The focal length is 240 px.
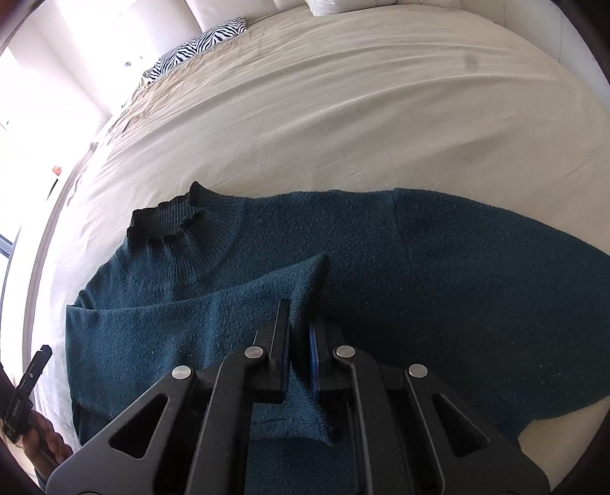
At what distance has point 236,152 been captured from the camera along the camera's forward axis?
24.1 centimetres

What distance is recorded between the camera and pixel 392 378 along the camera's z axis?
0.064 metres

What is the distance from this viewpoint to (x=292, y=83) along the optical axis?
288 mm

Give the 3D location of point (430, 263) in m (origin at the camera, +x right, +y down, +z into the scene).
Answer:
(0.076, 0.012, 0.122)

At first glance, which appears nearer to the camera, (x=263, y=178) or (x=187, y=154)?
(x=263, y=178)

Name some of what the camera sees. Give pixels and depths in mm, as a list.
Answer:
- sweater (438,259): 122 mm

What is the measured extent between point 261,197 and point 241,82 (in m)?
0.308

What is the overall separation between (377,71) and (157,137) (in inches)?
15.78

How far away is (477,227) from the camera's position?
0.121m

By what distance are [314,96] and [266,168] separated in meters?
0.127

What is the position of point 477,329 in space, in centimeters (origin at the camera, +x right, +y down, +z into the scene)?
(9.8, 4.8, 9.7)

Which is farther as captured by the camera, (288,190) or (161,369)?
(288,190)

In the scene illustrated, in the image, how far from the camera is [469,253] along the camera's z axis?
11.6 cm

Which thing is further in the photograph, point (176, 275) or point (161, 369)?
point (176, 275)

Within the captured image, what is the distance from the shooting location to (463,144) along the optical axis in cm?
16.3

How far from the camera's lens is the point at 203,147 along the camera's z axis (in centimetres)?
27.3

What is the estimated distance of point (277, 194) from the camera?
19.5 cm

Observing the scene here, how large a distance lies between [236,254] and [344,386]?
0.450 feet
